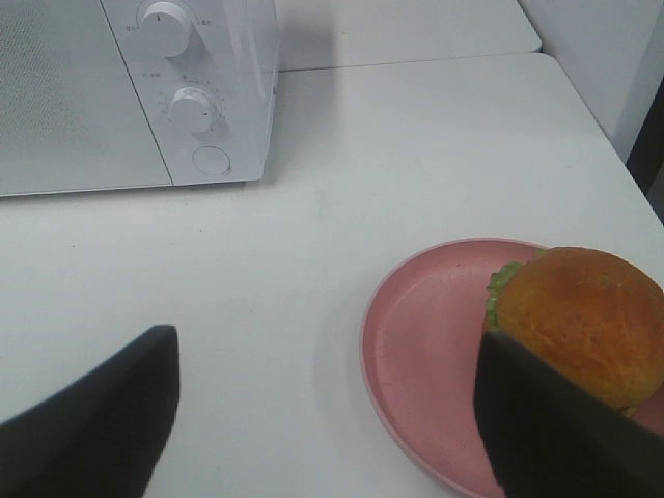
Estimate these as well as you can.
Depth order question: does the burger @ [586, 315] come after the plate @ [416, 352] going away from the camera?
no

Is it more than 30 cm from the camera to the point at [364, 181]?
yes

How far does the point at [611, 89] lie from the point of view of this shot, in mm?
544 mm

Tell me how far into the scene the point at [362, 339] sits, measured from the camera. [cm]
37.7 cm

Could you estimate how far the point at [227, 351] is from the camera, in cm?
41.2 cm

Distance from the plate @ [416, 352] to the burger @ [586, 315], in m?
0.139 m

